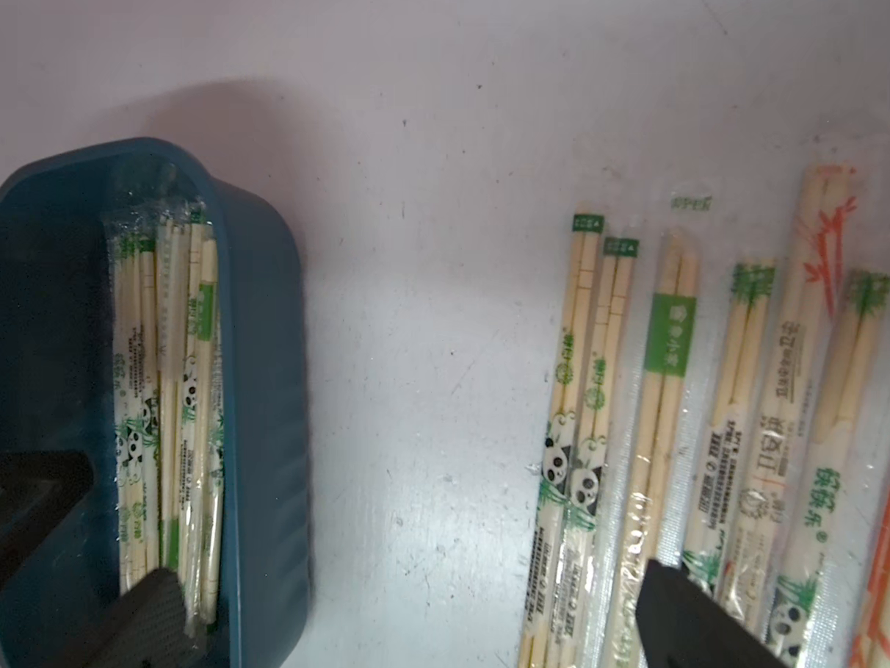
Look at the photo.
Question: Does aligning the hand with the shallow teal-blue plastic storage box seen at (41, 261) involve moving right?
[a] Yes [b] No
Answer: b

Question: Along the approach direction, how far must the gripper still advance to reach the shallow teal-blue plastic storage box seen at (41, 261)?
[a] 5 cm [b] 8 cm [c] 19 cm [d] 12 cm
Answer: c

